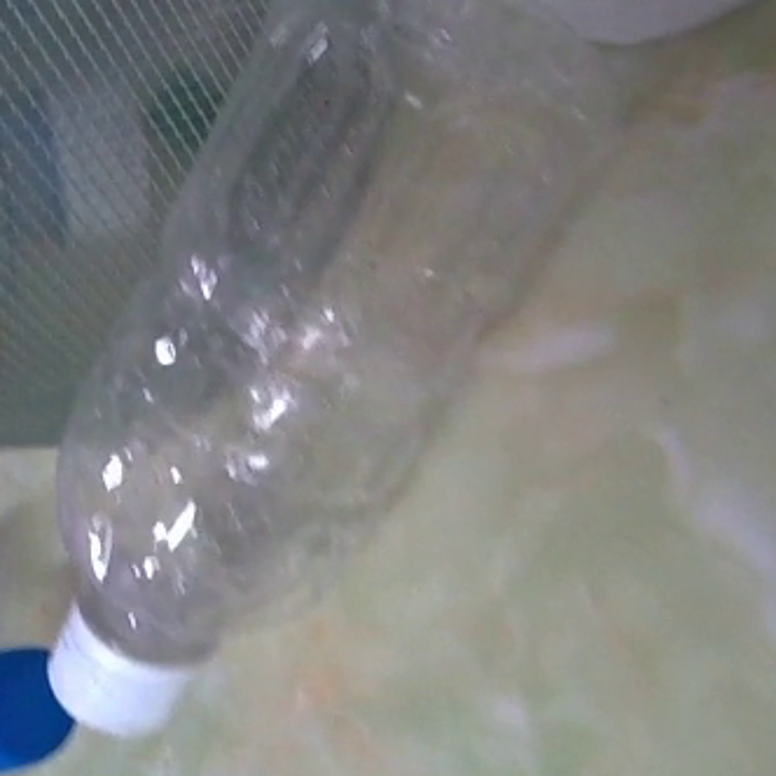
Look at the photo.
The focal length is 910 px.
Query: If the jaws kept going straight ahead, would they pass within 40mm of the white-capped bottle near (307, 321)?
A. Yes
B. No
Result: A
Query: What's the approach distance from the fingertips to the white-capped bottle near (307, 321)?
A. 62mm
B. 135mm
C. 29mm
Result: A
